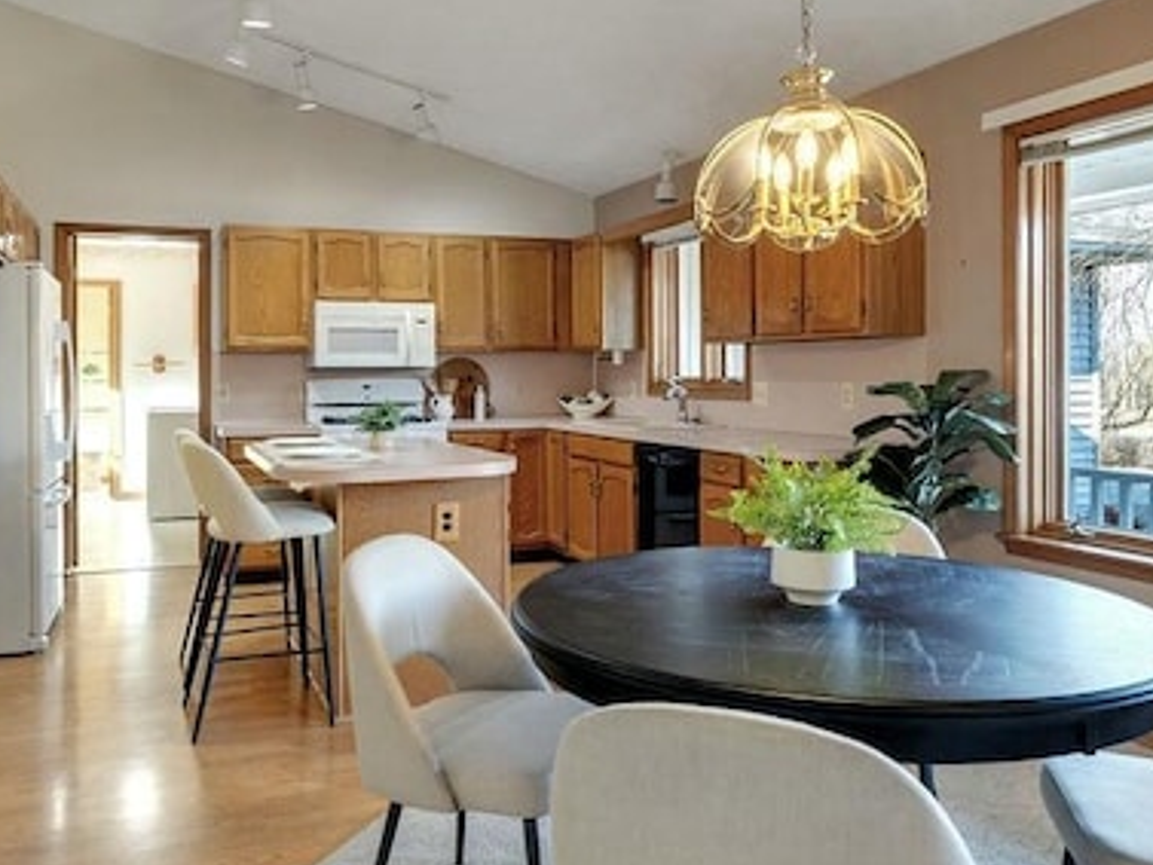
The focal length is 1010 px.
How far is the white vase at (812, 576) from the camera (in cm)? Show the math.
Opposite edges: (770, 576), (856, 576)
True size: about 16.1 cm
Size in the image = 856 - 770 = 86 px
Distance from the camera = focal length * true size / size in the image = 1010 * 16.1 / 86 = 189.1 cm
